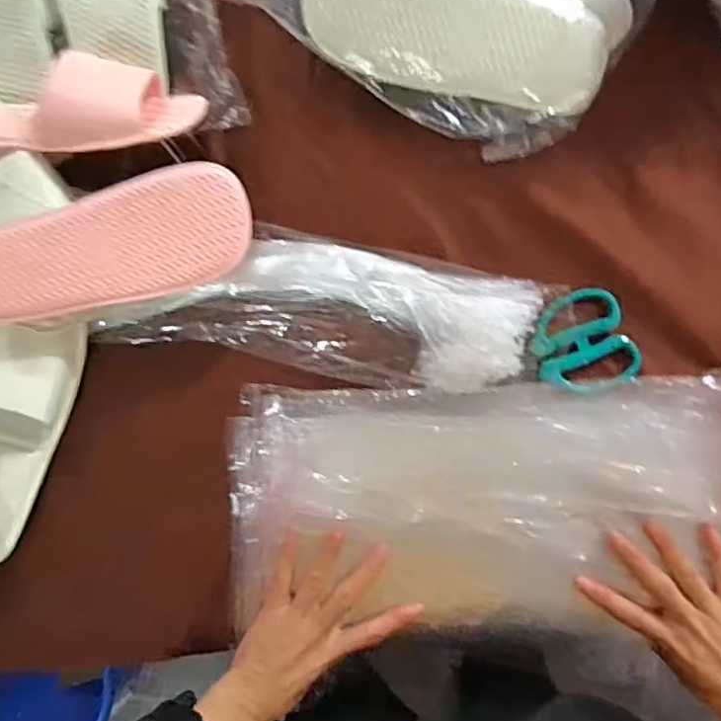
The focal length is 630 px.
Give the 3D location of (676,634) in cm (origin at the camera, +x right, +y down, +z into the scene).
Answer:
(24.9, 21.6, 50.8)

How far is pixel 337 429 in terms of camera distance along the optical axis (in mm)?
521

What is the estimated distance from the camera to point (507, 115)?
0.547m

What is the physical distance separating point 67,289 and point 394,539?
1.112 ft

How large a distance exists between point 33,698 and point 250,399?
2.276 ft

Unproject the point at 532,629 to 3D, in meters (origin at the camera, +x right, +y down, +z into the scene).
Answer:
(0.148, 0.232, 0.550)

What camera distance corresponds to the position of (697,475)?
0.499 meters

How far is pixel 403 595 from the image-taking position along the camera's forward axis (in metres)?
0.512

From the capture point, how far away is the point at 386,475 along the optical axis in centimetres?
51.3

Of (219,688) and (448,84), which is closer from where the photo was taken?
(219,688)

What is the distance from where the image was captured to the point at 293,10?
53.8cm

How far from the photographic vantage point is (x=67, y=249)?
0.502 metres

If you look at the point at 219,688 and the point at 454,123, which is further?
the point at 454,123

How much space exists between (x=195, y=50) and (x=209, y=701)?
22.11 inches

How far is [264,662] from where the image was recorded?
0.507 metres

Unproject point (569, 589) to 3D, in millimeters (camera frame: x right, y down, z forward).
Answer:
(175, 192, 536)

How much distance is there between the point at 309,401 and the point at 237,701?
0.790 feet

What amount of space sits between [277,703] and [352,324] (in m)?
0.314

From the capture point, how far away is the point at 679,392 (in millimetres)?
502

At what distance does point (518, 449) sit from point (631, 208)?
0.801 feet
